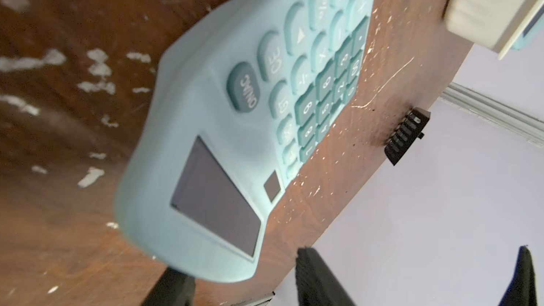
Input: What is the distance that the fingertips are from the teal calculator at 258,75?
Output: Around 6.7 cm to the teal calculator at 258,75.
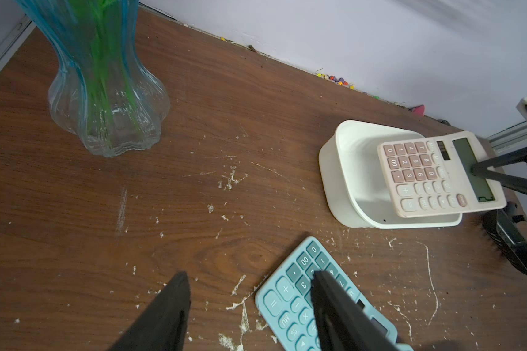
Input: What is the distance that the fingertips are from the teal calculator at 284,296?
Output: Around 18.4 cm to the teal calculator at 284,296.
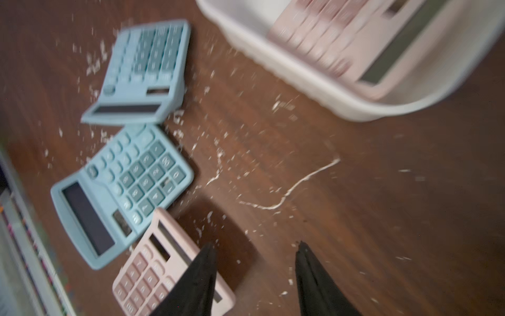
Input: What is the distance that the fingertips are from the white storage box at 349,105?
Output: Around 11.9 cm to the white storage box at 349,105.
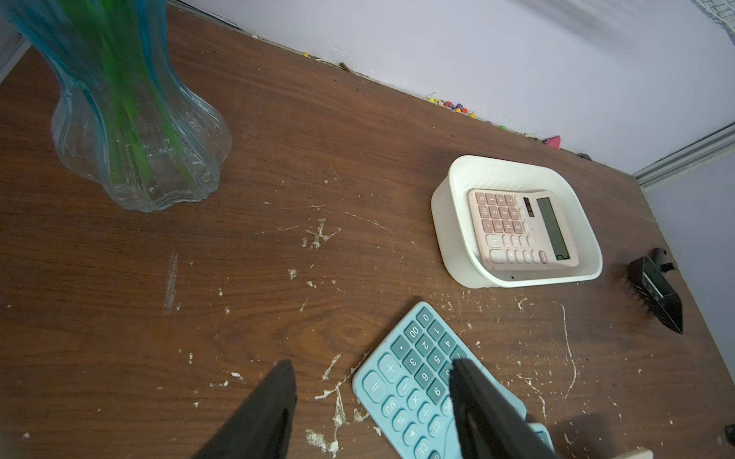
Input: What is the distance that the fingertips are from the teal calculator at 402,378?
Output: Around 18.0 cm to the teal calculator at 402,378.
